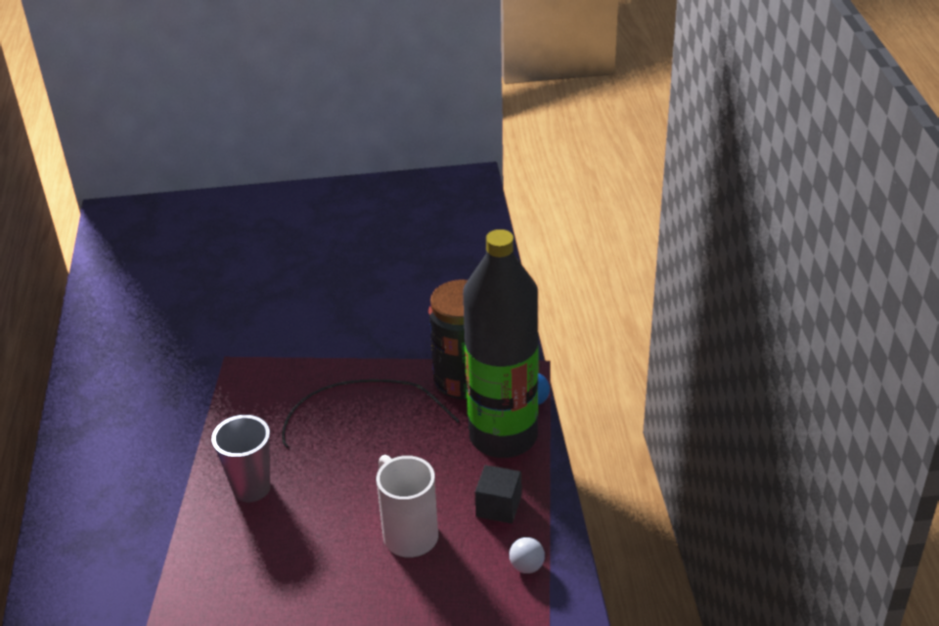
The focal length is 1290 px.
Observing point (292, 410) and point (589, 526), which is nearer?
point (292, 410)

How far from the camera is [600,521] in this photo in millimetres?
2437

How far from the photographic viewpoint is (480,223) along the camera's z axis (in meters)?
1.994

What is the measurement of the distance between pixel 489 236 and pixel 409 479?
30.1 cm

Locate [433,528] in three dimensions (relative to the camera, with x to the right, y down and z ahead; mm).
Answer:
(-41, 249, 1495)

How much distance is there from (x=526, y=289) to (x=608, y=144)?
2017 millimetres

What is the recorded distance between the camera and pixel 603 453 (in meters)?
2.571

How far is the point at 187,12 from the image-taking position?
74.49 inches

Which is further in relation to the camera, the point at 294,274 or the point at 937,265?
the point at 294,274

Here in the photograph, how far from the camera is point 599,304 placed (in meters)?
2.921

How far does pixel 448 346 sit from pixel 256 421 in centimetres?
25.9

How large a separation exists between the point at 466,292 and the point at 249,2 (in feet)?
2.202

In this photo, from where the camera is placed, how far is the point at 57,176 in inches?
133.25

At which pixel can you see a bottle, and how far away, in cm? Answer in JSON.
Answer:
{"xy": [502, 351], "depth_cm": 150.0}

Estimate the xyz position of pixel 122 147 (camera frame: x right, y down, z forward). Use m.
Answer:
(-0.543, -0.259, 2.024)

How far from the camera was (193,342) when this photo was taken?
1.801 m

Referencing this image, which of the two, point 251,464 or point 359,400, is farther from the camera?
point 359,400

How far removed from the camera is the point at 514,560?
57.42 inches

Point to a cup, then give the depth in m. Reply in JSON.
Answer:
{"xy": [245, 467], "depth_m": 1.523}
